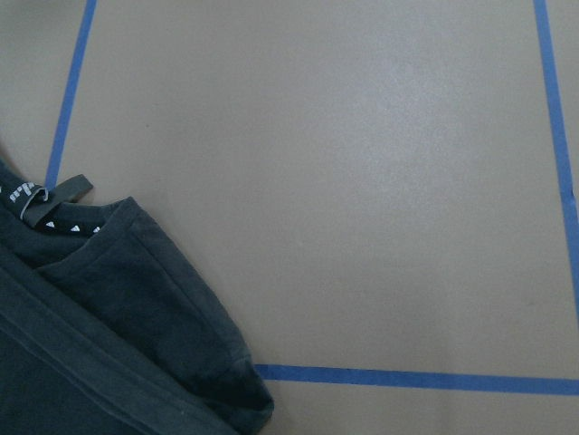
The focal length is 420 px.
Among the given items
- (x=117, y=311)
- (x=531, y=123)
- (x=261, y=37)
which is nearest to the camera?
(x=117, y=311)

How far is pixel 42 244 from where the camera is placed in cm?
31.2

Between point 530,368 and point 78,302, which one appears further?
point 78,302

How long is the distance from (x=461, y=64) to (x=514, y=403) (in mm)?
255

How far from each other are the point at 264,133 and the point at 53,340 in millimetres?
212

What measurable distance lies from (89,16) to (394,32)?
27.7cm

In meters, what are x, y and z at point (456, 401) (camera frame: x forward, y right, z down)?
(0.269, 0.107, 0.119)

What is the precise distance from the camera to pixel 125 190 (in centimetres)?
33.0

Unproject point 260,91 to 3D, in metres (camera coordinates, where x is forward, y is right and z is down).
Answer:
(0.348, -0.025, -0.103)

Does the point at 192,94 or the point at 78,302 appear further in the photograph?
the point at 192,94

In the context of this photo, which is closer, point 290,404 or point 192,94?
point 290,404

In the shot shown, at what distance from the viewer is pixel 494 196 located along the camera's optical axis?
30.7cm

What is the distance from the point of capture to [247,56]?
0.359 m

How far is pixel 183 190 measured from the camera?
0.327 meters

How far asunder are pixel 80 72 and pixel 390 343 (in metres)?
0.339

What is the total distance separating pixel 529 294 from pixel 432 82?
17.7 centimetres

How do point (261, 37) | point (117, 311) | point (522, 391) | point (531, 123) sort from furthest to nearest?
point (261, 37) > point (531, 123) > point (117, 311) > point (522, 391)

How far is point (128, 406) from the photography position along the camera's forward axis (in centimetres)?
26.6

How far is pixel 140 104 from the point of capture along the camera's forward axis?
0.353 metres

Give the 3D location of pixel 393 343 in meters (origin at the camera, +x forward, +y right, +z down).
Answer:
(0.282, 0.070, 0.086)

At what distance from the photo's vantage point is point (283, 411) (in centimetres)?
27.4

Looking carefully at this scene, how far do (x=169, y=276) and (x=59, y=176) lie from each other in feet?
0.435

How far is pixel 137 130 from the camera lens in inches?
13.60
